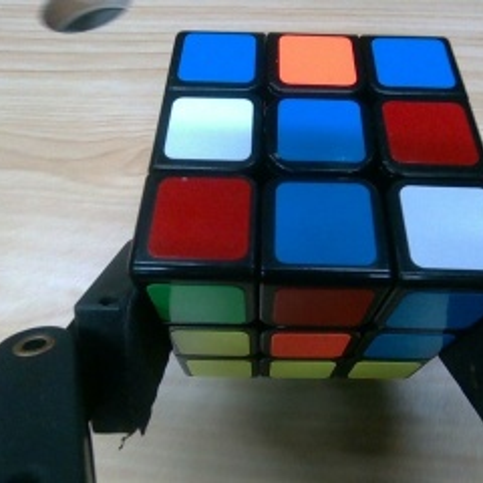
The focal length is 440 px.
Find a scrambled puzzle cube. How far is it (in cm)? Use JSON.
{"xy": [325, 258], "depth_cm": 6.1}
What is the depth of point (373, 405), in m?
0.118
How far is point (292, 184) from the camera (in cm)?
6.7
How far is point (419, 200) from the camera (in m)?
0.065
